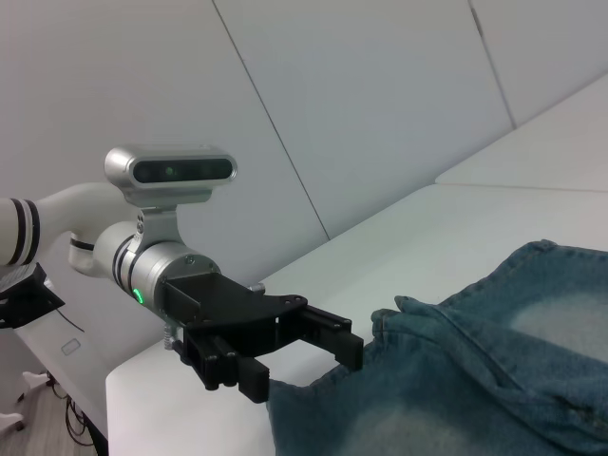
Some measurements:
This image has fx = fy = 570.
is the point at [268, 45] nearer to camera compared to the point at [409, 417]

no

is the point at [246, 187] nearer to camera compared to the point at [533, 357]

no

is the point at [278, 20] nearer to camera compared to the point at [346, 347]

no

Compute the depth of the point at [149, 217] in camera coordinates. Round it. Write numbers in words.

forty-seven centimetres

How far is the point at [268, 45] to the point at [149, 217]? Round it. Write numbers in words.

fifty centimetres

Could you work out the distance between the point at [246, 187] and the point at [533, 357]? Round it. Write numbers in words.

sixty centimetres

